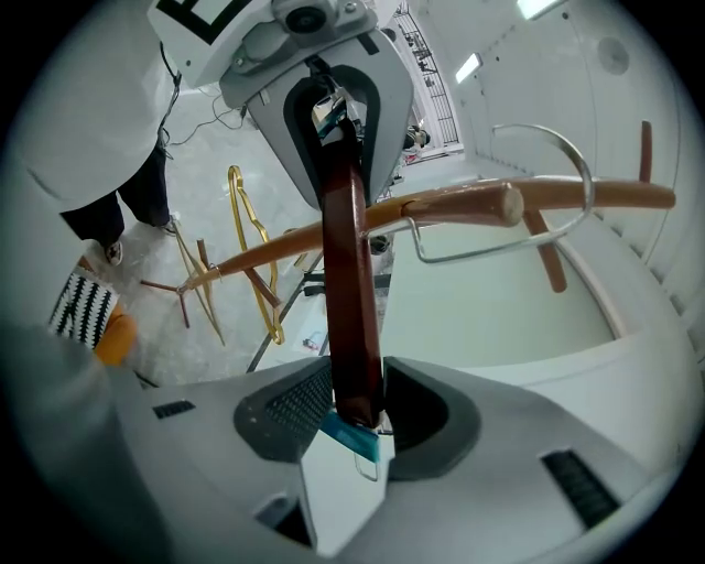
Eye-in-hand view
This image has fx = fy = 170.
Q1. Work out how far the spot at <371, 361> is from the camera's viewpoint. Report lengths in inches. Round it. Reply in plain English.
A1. The camera sees the spot at <371, 361> at a depth of 4 in.

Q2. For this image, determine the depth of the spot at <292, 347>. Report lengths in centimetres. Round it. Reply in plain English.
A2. The distance from the camera to the spot at <292, 347> is 123 cm.

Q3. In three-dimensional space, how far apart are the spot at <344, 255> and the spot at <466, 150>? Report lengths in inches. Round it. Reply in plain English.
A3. The distance of the spot at <344, 255> from the spot at <466, 150> is about 216 in.

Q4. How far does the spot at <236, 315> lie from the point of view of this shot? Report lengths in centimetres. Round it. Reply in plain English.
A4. The spot at <236, 315> lies at roughly 125 cm from the camera.

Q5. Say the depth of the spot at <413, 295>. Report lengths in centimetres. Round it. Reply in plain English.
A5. The distance from the camera to the spot at <413, 295> is 134 cm.

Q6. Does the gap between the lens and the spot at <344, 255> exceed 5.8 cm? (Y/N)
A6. Y

